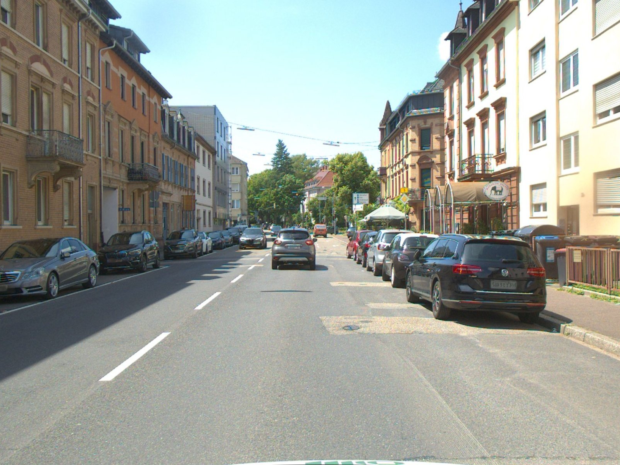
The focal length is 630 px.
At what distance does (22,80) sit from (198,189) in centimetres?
3991

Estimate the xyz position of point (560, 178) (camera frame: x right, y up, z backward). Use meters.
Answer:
(9.42, 1.95, -23.36)

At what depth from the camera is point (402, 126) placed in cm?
6067

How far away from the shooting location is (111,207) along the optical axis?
34.4 metres

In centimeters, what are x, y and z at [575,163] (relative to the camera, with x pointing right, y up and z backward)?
(953, 236, -2229)

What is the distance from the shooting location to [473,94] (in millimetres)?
35211

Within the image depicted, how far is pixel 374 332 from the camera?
946 cm

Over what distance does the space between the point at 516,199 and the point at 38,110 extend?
2027 centimetres

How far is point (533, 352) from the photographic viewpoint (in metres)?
8.11

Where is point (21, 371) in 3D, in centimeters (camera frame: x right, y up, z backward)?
(-323, -149, -709)

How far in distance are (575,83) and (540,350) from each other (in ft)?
54.9

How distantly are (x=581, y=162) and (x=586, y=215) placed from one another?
5.75ft

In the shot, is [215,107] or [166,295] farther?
[215,107]

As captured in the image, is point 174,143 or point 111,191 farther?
point 174,143

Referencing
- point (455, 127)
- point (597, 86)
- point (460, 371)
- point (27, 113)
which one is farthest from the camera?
point (455, 127)

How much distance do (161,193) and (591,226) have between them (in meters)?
31.8

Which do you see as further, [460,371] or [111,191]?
[111,191]

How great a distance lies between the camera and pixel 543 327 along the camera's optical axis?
10.6 m

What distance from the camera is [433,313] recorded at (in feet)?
38.9

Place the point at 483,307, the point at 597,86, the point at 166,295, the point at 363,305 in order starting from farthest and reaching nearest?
1. the point at 597,86
2. the point at 166,295
3. the point at 363,305
4. the point at 483,307

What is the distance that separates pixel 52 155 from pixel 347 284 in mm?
14456

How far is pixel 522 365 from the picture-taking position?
7.27 metres

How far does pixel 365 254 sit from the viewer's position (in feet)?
85.8
